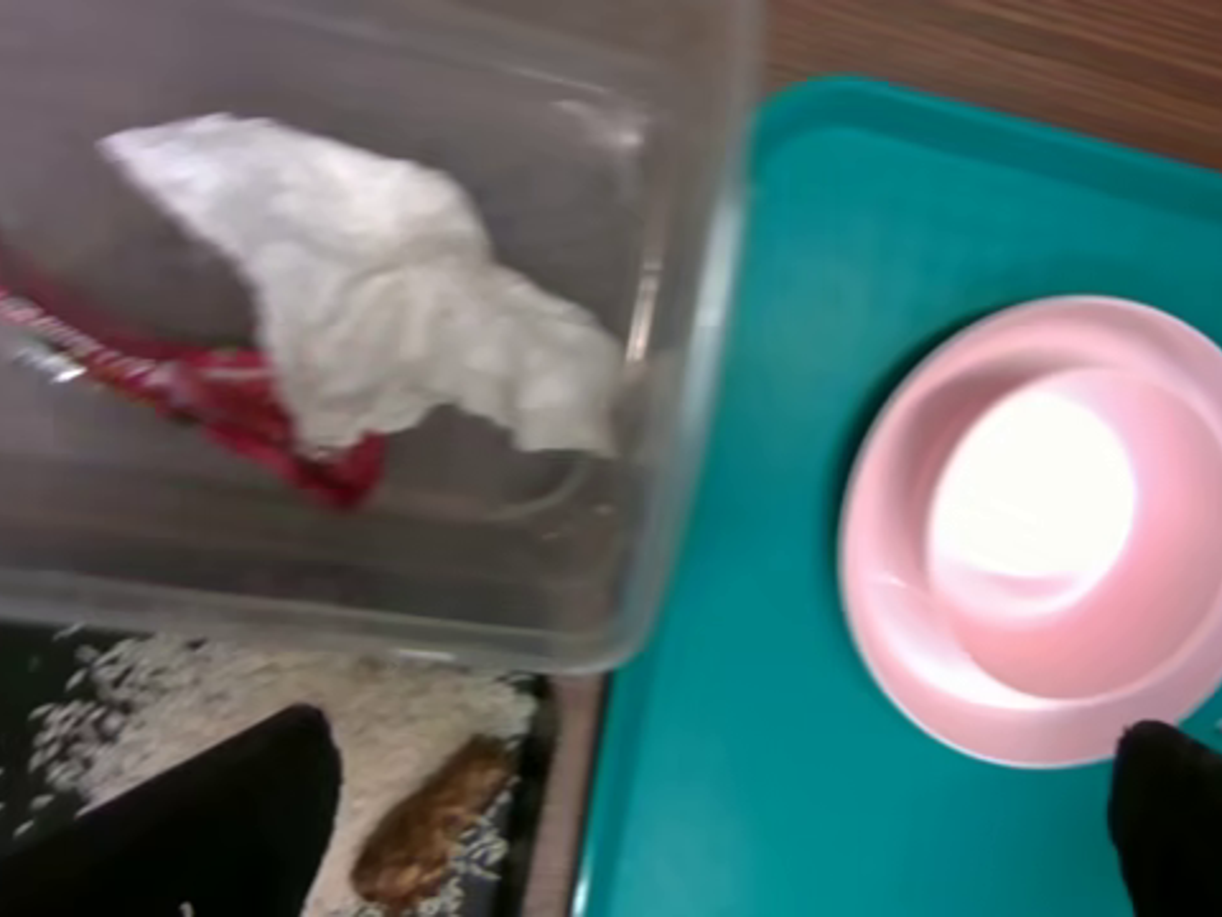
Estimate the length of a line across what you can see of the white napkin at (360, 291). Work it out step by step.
Actual size ≈ 8.4 cm
Opposite edges: (278, 377), (460, 189)
Size in the image = √((460 - 278)² + (377 - 189)²) = 262 px
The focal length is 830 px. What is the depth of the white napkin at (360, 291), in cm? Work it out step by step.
Distance from the camera = focal length · actual size / size in the image = 830 · 8.4 / 262 = 26.6 cm
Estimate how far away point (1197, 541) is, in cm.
33.2
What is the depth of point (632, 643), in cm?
21.1
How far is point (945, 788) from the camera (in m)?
0.35
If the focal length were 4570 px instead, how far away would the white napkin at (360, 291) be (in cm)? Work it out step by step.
Distance from the camera = focal length · actual size / size in the image = 4570 · 8.4 / 262 = 146.5 cm
